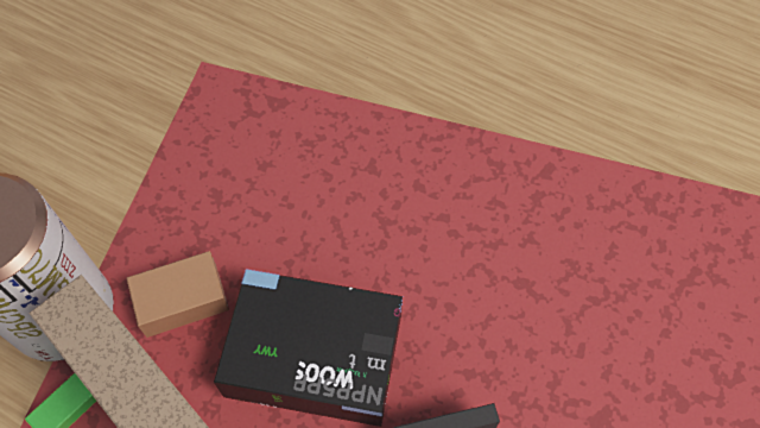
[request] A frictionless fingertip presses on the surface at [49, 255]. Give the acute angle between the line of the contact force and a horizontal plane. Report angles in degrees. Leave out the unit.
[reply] 0
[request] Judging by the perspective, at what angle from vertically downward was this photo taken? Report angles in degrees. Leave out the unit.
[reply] 28
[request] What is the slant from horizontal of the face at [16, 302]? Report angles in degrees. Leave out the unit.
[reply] 90
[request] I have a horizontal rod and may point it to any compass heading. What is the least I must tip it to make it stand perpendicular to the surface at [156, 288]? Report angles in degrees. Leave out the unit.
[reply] 90
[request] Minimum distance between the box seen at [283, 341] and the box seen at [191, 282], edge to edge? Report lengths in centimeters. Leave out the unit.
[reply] 1
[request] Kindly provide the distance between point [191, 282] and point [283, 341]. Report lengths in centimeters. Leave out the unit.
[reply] 7
